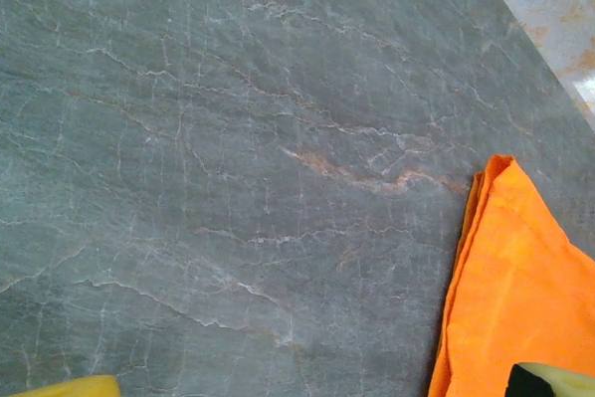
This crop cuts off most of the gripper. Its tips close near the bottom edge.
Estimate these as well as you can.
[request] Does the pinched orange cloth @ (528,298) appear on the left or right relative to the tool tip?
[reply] Right
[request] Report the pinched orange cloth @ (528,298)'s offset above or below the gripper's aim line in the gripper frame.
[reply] Down 119 millimeters
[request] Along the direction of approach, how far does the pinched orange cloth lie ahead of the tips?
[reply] 212 millimeters
